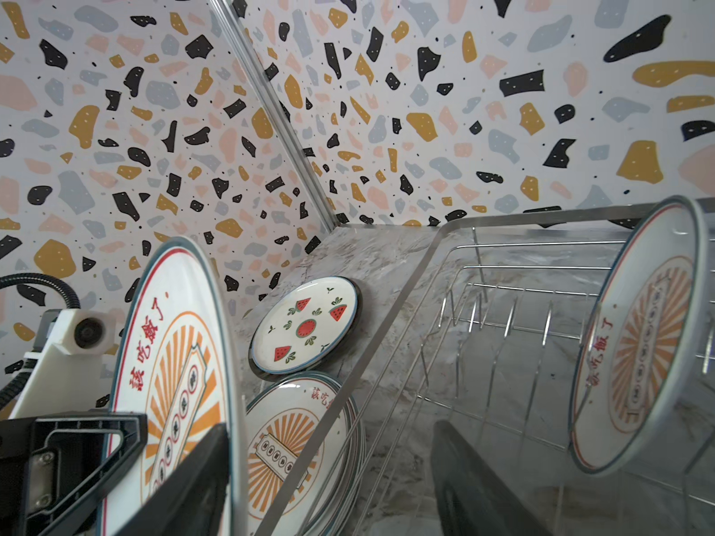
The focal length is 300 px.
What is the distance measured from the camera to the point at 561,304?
381 millimetres

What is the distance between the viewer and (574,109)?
1.329ft

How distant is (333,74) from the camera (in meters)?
0.585

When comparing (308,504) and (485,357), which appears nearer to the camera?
(308,504)

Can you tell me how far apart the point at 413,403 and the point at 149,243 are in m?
0.595

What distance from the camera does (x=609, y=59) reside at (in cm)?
36.0

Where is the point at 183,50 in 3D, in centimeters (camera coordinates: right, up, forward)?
(-37.0, 43.2, 60.1)

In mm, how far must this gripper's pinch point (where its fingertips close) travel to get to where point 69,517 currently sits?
178

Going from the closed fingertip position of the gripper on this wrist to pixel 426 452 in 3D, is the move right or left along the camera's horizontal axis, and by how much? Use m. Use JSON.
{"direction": "right", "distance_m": 0.078}

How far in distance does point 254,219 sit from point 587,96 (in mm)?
655

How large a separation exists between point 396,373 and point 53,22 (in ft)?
2.574

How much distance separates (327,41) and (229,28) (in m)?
0.266

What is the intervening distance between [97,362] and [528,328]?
0.432 metres

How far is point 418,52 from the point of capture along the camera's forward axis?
18.54 inches

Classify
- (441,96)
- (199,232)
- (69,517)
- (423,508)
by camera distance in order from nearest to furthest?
1. (69,517)
2. (423,508)
3. (441,96)
4. (199,232)

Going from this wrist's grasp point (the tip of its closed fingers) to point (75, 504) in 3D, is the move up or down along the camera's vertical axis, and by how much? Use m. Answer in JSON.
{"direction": "down", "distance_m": 0.072}

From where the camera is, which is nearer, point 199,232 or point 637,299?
point 637,299

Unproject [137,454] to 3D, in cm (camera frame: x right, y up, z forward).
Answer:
(-12.6, -10.0, 16.1)

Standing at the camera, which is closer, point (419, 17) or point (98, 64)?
point (419, 17)

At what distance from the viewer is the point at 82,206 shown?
520mm

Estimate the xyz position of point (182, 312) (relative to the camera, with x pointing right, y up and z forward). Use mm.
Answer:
(-87, -21, 142)

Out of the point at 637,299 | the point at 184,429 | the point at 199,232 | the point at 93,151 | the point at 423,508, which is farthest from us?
the point at 199,232

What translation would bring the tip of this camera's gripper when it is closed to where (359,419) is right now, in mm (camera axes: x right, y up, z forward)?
(10, -102, 228)

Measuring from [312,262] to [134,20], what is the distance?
57.9cm

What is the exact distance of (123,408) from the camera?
0.182m

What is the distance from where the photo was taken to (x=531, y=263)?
450 mm

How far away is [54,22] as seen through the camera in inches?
18.61
